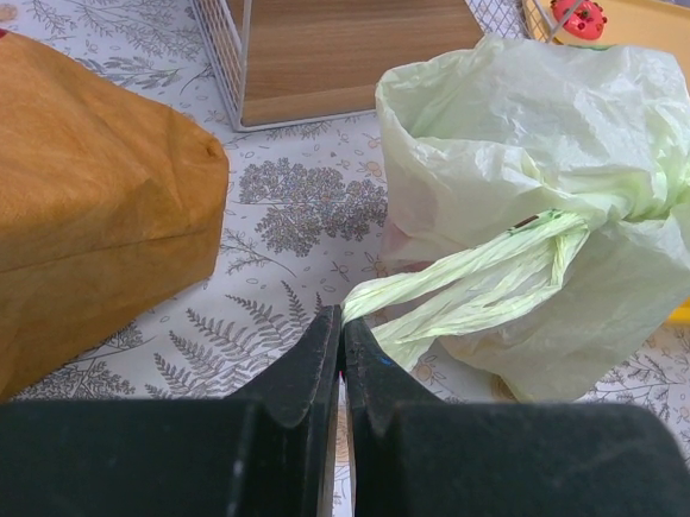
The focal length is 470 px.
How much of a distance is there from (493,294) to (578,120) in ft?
0.305

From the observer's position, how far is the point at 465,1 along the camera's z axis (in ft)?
1.775

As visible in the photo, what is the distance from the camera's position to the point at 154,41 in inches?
16.14

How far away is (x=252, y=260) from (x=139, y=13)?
25.6cm

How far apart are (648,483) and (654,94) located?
0.805ft

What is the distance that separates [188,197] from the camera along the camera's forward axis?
10.69 inches

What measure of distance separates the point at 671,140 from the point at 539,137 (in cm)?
5.8

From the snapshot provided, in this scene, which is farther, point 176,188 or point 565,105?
point 176,188

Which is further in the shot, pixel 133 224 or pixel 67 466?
pixel 133 224

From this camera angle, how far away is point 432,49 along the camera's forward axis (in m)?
0.478

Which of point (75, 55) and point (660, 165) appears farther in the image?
point (75, 55)

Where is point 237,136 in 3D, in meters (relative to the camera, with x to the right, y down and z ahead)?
(-0.091, -0.103, 0.396)

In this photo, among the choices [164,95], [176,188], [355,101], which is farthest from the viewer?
[355,101]

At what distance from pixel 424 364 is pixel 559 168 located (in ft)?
0.673

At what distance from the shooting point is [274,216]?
1.233 ft

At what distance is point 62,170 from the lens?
18.9 cm

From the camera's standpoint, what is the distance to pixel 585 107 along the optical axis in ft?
0.683

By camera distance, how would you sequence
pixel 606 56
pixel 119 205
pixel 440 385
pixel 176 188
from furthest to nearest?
pixel 440 385 → pixel 176 188 → pixel 606 56 → pixel 119 205

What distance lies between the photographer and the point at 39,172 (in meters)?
0.180

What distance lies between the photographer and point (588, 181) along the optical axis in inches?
7.87

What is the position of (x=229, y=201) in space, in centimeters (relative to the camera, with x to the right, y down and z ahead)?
(-9.2, -4.5, 37.1)

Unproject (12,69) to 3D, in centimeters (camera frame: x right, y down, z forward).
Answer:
(-14.4, -8.2, 20.2)

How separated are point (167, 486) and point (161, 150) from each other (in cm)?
26.2
